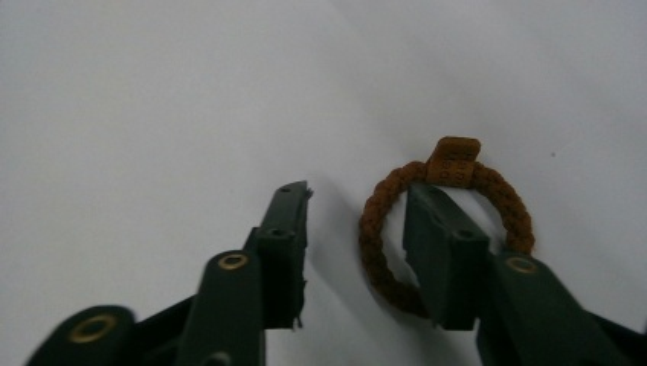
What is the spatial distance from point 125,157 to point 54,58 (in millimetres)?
64

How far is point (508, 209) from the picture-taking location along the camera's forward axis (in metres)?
0.106

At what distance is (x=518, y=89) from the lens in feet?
0.385

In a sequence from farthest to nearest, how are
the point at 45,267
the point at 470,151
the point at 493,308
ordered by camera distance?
1. the point at 45,267
2. the point at 470,151
3. the point at 493,308

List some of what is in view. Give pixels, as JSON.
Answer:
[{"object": "brown braided ring", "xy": [373, 235]}]

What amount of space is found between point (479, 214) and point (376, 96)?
55mm

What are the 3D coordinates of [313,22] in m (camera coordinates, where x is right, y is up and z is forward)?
(-0.003, 0.066, 0.134)

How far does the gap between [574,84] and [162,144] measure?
0.504 feet

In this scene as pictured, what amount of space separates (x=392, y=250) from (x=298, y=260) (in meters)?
0.046

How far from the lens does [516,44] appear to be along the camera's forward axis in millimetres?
121

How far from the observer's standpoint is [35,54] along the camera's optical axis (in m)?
0.149

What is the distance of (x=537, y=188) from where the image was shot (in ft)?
0.358

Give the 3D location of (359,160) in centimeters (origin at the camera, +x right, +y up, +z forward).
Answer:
(1.3, 0.8, 11.9)

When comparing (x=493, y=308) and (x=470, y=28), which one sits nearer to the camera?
(x=493, y=308)

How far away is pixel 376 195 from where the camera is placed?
4.39 inches

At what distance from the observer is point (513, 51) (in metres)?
0.121

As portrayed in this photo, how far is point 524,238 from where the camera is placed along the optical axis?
10.3 cm

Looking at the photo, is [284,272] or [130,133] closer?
[284,272]
